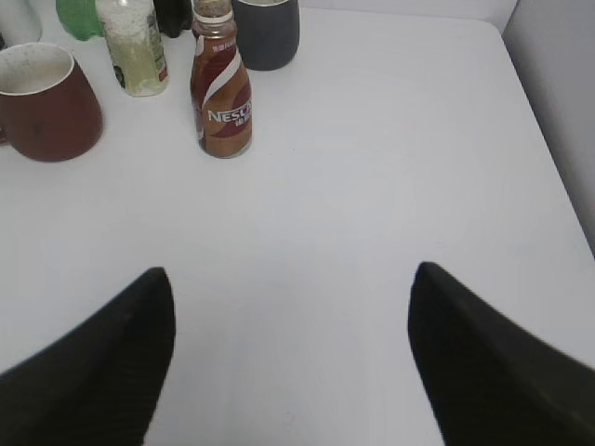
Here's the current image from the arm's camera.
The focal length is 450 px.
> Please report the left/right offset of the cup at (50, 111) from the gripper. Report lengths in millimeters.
206 mm to the left
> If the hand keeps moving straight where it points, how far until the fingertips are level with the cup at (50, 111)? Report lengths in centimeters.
about 30.2 cm
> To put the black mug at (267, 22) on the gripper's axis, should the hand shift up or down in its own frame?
up
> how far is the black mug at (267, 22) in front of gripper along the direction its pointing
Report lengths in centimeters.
about 43.7 cm
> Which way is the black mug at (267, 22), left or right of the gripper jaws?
left
